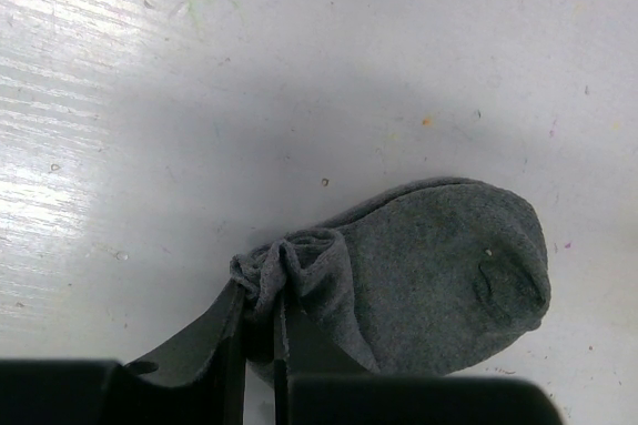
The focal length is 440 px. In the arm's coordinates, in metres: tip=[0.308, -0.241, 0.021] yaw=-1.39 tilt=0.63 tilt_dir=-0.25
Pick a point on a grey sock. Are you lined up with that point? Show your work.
Grey sock: at (424, 279)
Going straight down, the gripper lands at: (264, 288)
Gap right in the image ≈ 0.066 m
Gap up in the image ≈ -0.005 m, ignoring height (the point only appears above the landing spot because of the viewpoint)
Image right, in the arm's axes = (cos(yaw), sin(yaw)) = (cos(-1.39), sin(-1.39)) = (0.180, -0.984)
Image up, in the arm's axes = (-sin(yaw), cos(yaw)) = (0.984, 0.180)
Move = gap right × image right + gap up × image up = 0.066 × (0.180, -0.984) + (-0.005) × (0.984, 0.180) = (0.007, -0.066) m
Goal = tip + move = (0.308, -0.241) + (0.007, -0.066) = (0.315, -0.307) m
Length of the move = √(0.007² + (-0.066)²) = 0.066 m
Lined up (within 0.02 m)? 0.066 ≥ 0.02, so no
